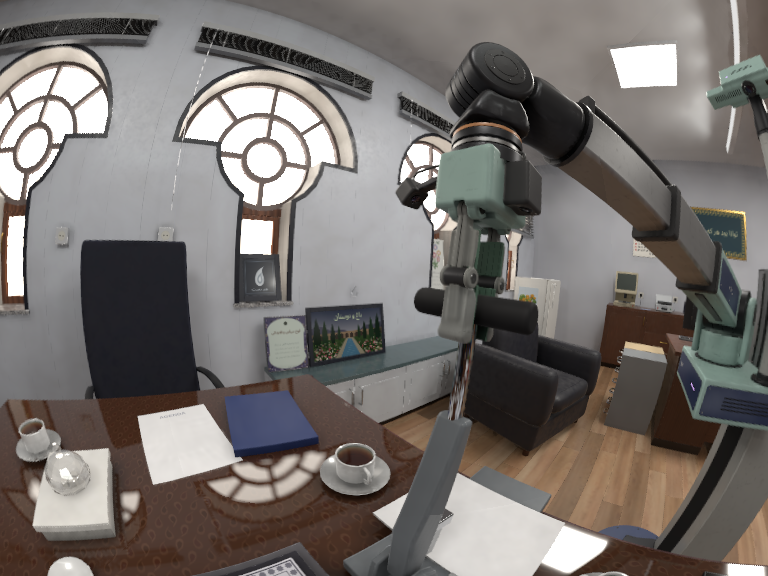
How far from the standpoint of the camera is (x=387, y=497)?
0.445m

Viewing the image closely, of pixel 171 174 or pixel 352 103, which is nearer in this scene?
pixel 171 174

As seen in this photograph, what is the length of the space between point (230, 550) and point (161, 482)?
0.712 feet

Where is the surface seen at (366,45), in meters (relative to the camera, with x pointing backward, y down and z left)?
(-1.816, -1.996, 0.144)

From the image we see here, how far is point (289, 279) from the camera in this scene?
1.764m

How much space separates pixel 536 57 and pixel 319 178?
2065 mm

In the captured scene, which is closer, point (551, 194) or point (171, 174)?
point (171, 174)

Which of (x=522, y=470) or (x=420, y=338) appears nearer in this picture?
(x=522, y=470)

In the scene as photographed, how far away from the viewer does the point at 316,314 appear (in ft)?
5.985

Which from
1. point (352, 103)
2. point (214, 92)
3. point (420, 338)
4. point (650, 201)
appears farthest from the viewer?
point (420, 338)

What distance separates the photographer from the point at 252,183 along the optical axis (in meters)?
2.199

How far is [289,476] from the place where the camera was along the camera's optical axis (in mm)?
476

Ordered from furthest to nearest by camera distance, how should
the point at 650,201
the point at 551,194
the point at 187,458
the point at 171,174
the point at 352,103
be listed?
the point at 551,194, the point at 352,103, the point at 171,174, the point at 187,458, the point at 650,201

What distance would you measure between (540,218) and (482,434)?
3707 millimetres

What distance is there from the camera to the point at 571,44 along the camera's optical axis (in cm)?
134.0

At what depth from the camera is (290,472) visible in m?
0.489

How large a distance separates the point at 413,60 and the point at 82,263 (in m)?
2.722

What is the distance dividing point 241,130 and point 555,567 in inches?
115.53

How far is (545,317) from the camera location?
348.7 cm

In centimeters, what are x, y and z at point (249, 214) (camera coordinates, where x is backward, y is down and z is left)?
(-171.9, -47.8, 87.5)

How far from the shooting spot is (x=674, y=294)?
2577 mm

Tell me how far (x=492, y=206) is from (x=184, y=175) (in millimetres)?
1682

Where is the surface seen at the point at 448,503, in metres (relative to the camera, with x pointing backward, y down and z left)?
(-0.391, 0.364, -0.109)
